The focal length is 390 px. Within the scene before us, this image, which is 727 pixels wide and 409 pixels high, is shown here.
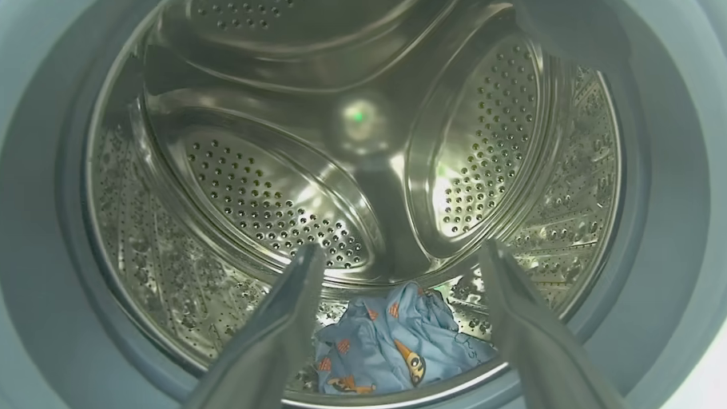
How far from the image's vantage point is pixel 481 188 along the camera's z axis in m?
0.54

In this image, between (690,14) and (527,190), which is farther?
(527,190)

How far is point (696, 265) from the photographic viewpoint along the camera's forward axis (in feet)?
0.52

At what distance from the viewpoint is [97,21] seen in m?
0.12

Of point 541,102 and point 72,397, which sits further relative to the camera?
point 541,102

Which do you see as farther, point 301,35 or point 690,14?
point 301,35

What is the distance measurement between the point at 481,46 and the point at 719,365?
0.36 metres

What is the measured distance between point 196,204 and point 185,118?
114mm

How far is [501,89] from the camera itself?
1.527ft

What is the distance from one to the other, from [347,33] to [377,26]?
0.103 feet

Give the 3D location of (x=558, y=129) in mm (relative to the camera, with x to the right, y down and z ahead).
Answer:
(249, -95, 471)

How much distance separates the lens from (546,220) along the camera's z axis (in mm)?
481

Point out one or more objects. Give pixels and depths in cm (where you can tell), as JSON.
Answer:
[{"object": "grey gasket", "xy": [21, 224], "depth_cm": 15.0}, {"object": "steel drum", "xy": [350, 120], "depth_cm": 45.7}, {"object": "clothes", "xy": [398, 340]}]

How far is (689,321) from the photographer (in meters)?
0.17

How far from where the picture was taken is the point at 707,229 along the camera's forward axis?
14.8 cm

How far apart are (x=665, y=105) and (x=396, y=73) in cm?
32.2

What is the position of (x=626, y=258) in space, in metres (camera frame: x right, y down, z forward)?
(0.147, 0.031, 0.205)

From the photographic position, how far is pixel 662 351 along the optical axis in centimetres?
18.0
